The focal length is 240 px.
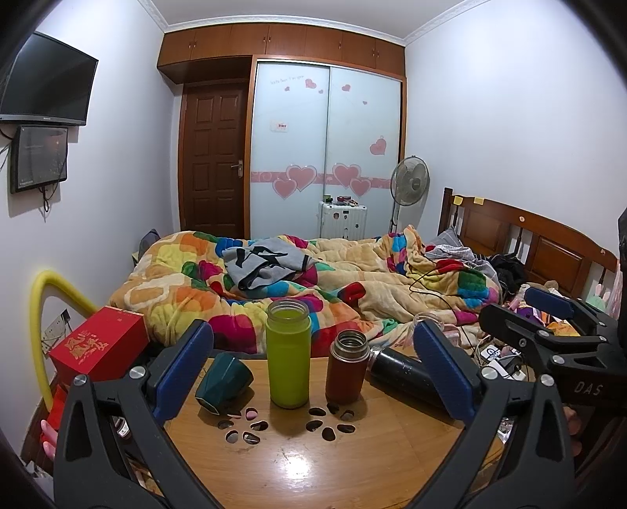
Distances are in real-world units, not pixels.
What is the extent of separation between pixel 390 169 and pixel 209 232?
2.162m

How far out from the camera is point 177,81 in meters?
1.896

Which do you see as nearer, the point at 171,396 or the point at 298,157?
the point at 171,396

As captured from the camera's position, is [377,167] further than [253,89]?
Yes

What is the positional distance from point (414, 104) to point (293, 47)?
1274 mm

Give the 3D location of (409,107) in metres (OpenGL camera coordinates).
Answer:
(0.949, 1.457, -1.952)

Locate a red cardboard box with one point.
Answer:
(100, 345)

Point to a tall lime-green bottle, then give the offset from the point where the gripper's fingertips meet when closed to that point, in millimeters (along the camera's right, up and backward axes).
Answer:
(288, 354), offset (-32, -95, -158)

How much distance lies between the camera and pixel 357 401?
0.342 metres

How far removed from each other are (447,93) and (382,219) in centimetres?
140.9

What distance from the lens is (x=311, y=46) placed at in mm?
1647

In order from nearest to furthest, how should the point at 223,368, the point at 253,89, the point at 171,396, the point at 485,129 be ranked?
1. the point at 171,396
2. the point at 223,368
3. the point at 485,129
4. the point at 253,89

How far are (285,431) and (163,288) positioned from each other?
54.7 centimetres

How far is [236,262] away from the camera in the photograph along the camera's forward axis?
894 mm

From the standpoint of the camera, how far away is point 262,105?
1852 mm

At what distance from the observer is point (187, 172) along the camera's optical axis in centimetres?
242.3

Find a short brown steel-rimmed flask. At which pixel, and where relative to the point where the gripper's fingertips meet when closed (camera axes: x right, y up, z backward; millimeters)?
(347,366), offset (46, -122, -174)

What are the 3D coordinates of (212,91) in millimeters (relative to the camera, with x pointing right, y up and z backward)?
(-1167, 1870, -2141)

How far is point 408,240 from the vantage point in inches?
42.17

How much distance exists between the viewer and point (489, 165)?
1156 mm
